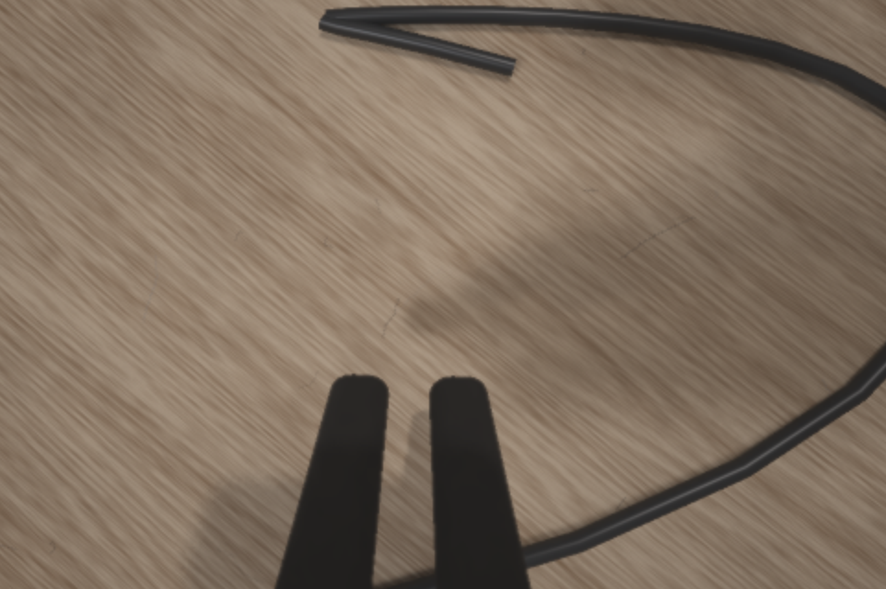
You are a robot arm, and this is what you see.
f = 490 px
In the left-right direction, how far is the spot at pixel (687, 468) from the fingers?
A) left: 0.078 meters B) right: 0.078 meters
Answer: B)
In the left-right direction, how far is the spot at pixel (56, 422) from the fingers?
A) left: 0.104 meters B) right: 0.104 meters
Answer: A)
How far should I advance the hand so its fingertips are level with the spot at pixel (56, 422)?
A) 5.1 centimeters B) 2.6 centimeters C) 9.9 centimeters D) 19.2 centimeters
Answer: B)
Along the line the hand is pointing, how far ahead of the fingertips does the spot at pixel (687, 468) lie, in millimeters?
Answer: 14 millimeters
